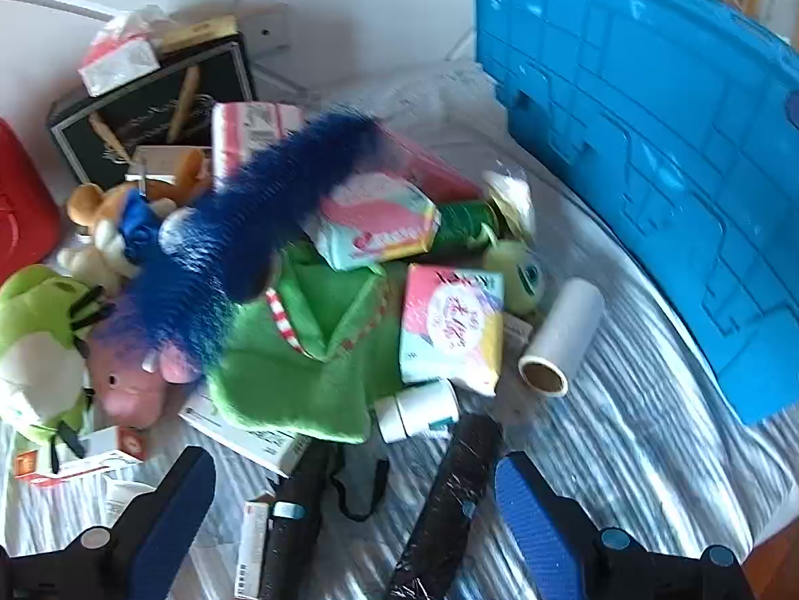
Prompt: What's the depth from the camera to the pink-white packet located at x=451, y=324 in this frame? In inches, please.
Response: 11.8 inches

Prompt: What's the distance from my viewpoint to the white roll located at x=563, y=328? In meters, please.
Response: 0.309 meters

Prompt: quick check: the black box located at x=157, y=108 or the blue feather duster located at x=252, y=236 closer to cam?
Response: the blue feather duster

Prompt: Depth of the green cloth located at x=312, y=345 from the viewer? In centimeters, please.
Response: 28.4 centimeters

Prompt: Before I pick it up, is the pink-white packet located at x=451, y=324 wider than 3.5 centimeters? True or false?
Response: true

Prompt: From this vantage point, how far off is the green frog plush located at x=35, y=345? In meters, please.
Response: 0.240 meters

